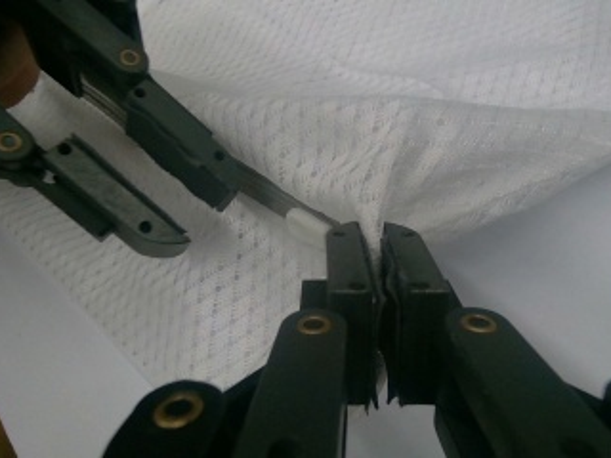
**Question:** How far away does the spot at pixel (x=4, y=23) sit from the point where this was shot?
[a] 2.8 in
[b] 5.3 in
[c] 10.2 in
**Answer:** [b] 5.3 in

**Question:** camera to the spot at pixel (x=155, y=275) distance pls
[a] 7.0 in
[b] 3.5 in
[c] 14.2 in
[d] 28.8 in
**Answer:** [a] 7.0 in

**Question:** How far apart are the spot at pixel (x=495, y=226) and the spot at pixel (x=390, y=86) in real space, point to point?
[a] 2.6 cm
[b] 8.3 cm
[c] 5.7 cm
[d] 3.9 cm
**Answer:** [b] 8.3 cm

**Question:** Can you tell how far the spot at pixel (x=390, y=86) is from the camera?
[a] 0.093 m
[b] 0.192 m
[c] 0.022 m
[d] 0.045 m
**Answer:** [b] 0.192 m

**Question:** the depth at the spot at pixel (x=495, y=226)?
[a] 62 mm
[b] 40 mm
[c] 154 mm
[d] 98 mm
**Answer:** [c] 154 mm

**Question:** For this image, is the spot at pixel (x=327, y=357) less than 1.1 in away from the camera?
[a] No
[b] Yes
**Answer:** [a] No

